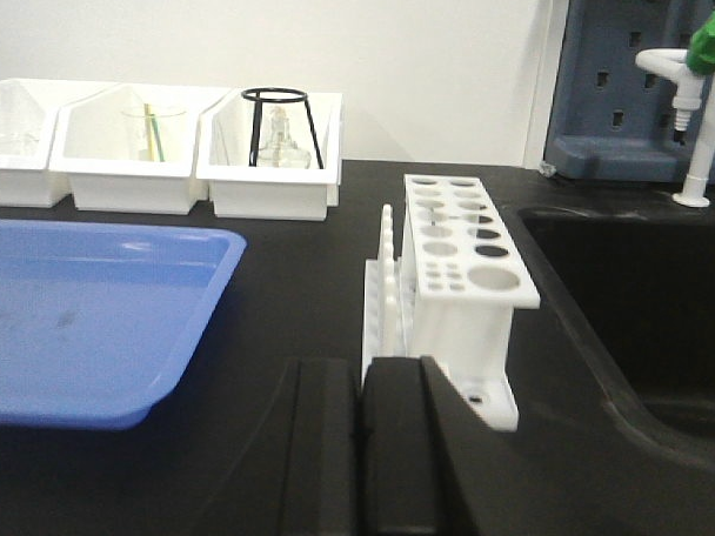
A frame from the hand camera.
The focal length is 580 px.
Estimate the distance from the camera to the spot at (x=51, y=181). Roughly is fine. Depth: 66cm.
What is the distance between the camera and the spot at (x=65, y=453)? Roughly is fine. Depth: 34cm.
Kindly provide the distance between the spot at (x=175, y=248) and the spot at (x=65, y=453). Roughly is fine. Best guess: 24cm.
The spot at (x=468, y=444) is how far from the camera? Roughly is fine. Maybe 9cm.
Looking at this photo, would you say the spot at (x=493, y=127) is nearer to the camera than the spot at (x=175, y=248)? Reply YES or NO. NO
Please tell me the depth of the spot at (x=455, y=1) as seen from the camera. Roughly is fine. I'd estimate 81cm.
